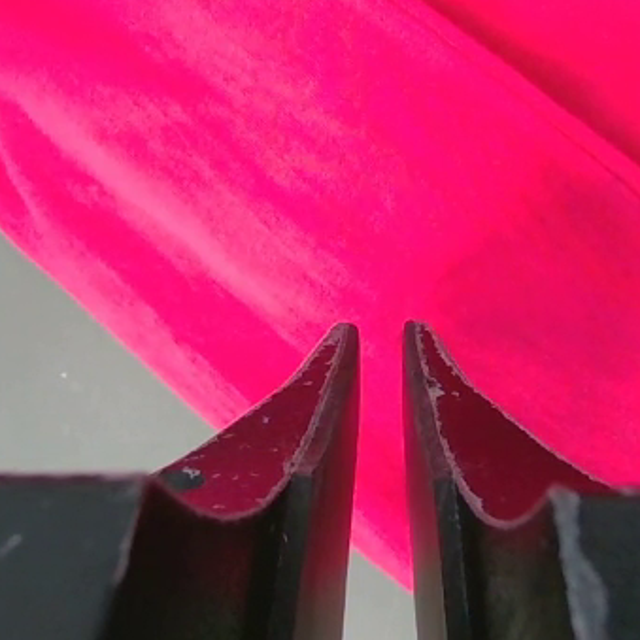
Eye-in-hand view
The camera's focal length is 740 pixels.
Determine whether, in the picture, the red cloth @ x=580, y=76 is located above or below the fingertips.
Above
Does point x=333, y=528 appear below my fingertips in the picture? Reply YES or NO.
YES
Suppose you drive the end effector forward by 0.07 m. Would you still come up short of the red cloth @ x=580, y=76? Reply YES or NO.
NO
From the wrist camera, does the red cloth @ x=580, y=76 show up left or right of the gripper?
Right
